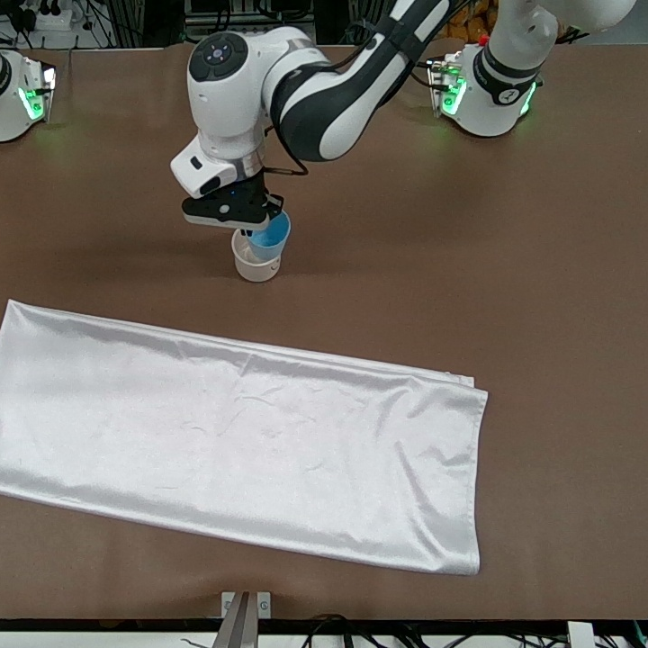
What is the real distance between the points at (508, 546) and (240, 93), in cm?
82.8
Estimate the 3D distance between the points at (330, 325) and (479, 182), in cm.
44.6
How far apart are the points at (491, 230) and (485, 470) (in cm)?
47.3
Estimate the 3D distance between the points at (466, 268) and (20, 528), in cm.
94.5
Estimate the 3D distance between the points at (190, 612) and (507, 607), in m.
0.51
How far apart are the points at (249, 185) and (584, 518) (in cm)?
78.2
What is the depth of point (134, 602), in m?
0.96
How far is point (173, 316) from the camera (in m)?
1.13
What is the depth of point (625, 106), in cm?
128.4
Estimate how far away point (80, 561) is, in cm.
98.4
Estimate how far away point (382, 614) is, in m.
0.94
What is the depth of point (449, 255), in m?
1.16
